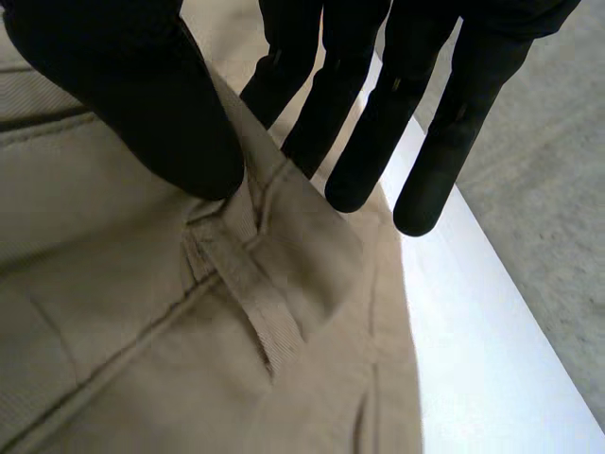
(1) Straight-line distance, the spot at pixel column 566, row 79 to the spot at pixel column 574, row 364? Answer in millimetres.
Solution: About 341 millimetres, straight-line.
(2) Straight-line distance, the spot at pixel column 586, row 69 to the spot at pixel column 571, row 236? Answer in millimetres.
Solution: About 199 millimetres, straight-line.
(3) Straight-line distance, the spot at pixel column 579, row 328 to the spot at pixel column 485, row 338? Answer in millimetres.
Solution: About 182 millimetres, straight-line.
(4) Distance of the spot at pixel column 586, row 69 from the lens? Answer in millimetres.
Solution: 436 millimetres or so.
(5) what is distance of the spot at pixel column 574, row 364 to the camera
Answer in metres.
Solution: I'd say 0.430 metres.
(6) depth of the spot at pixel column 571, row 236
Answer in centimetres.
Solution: 44.3 centimetres.
